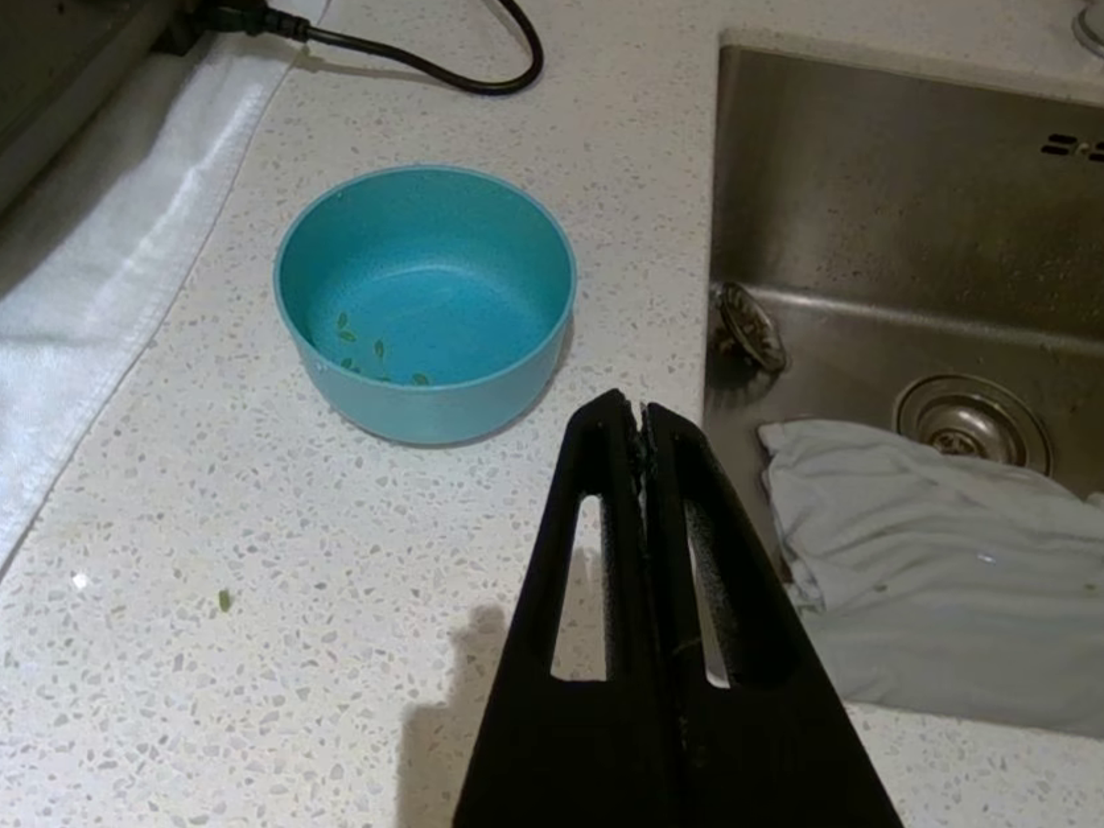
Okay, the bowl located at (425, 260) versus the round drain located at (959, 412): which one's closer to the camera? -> The bowl
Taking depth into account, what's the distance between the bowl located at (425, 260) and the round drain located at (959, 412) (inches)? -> 18 in
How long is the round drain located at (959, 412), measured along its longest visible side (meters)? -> 0.11 m
